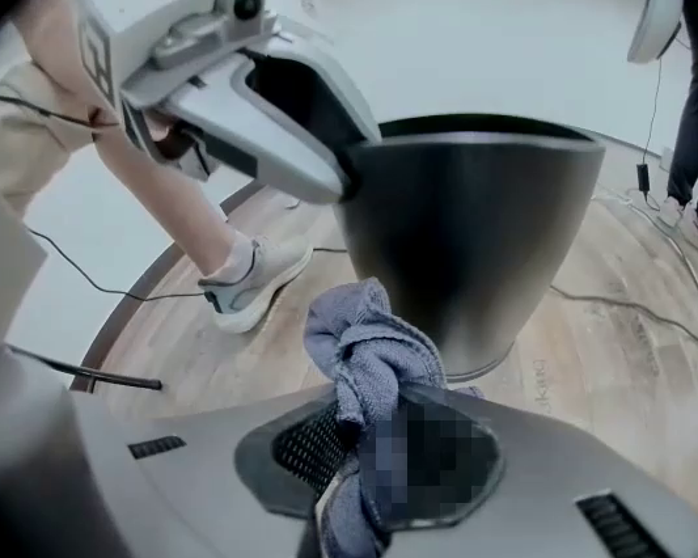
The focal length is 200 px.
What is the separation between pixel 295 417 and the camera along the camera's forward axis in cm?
6.4

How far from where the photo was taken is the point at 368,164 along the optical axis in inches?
3.32

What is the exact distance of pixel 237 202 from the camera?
3.858 ft

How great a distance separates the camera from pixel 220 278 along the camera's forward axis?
30.4 cm

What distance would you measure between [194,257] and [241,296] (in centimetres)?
10.4

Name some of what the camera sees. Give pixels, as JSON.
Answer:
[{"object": "bin wall", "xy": [481, 228]}]

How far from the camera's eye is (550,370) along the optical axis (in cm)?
16.6

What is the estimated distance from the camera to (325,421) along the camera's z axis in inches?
2.83

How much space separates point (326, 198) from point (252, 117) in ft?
0.177

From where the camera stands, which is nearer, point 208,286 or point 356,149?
point 356,149

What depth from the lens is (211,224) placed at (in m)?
0.290

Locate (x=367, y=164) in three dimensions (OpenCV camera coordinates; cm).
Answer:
(0.8, -5.4, 8.5)

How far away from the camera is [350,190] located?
10.1cm

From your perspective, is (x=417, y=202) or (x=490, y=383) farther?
(x=490, y=383)

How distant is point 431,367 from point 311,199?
0.107m

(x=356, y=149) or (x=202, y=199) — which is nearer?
(x=356, y=149)

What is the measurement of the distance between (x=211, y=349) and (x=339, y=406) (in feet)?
1.395

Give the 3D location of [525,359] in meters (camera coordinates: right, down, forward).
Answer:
(0.234, 0.109, 0.191)
